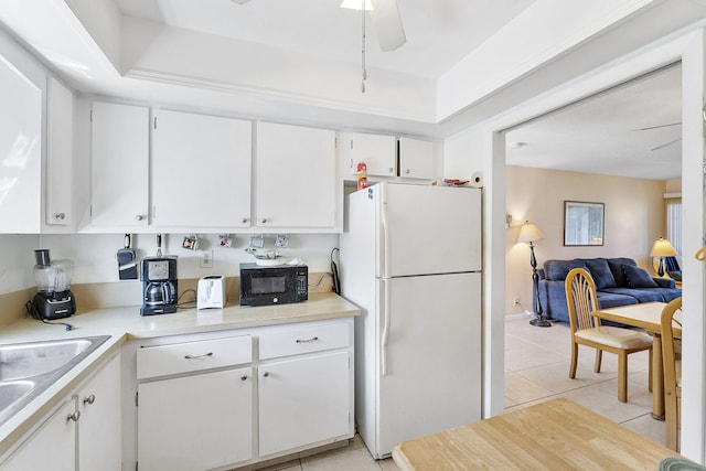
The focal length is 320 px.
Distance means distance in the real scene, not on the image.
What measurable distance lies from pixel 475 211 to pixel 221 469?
214 centimetres

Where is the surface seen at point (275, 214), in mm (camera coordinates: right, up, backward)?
(-521, 140, -2127)

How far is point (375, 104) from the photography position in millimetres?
2049

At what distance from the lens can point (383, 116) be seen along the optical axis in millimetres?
2078

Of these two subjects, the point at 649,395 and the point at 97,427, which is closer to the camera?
the point at 97,427

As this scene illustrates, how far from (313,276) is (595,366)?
3.03 meters

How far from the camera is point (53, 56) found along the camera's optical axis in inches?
56.1

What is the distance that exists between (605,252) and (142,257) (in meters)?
7.02

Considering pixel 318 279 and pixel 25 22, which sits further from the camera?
pixel 318 279

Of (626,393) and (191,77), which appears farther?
(626,393)

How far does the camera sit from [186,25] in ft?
5.47

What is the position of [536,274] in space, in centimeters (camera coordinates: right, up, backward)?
(287, -60, -496)

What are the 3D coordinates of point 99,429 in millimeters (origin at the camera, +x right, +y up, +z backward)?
(-1087, -833, -1362)

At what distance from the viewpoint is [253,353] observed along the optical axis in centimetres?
176

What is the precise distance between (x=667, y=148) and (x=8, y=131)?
19.9ft

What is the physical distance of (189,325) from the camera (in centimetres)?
165

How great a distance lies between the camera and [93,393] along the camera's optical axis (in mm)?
1311

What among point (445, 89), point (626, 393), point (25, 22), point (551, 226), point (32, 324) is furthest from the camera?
point (551, 226)

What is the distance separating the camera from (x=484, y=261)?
85.4 inches

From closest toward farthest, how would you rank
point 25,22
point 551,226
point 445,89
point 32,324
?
point 25,22 → point 32,324 → point 445,89 → point 551,226

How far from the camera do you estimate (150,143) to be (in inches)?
73.9

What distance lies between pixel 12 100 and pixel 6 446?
1438 millimetres

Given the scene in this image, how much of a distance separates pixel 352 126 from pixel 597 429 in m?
2.05
